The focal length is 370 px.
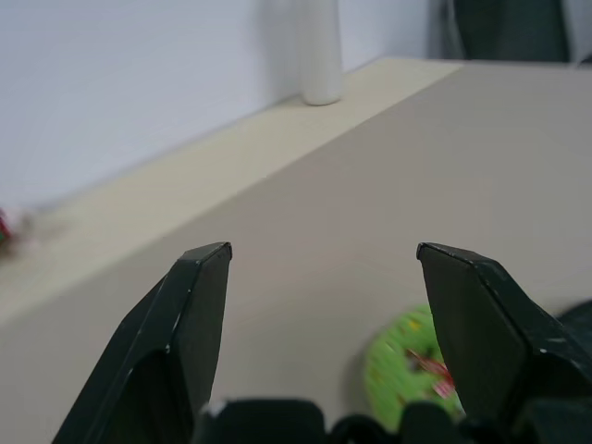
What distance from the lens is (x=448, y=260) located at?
0.09m

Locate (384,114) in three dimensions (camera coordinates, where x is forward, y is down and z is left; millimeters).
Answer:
(547, -166, -133)

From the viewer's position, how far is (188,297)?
6.8cm

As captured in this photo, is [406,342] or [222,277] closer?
[222,277]

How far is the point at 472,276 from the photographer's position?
2.94 inches

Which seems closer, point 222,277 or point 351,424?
point 351,424

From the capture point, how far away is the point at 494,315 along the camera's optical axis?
0.219 ft

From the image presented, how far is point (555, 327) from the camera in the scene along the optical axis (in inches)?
2.43

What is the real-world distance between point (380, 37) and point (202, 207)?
611 millimetres

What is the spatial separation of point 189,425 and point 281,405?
0.02 metres

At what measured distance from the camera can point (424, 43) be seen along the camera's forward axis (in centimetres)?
88.1

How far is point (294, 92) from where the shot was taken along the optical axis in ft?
2.21

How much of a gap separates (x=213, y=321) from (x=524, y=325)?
0.201ft

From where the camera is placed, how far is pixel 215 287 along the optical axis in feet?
0.28

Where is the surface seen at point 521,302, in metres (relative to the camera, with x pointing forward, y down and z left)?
(0.067, 0.014, -0.042)

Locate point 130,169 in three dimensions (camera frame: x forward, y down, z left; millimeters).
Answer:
(522, -79, 237)

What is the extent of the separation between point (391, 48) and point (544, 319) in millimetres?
877

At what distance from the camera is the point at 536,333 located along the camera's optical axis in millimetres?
61

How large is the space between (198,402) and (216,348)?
0.02 m

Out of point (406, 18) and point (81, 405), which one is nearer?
point (81, 405)

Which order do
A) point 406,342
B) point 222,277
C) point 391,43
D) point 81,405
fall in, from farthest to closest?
point 391,43 > point 406,342 > point 222,277 > point 81,405

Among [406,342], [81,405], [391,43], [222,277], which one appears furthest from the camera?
[391,43]

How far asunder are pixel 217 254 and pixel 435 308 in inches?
2.25
